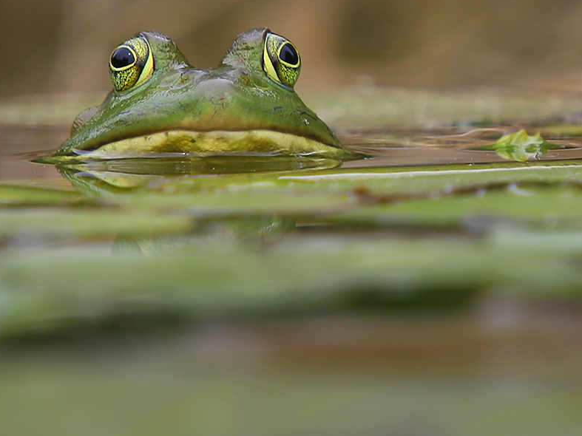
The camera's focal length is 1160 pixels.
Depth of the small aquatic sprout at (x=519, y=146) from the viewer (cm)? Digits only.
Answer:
26.5
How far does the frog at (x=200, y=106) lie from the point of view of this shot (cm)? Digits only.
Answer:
23.5
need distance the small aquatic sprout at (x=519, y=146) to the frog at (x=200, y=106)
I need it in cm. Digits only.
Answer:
7.6
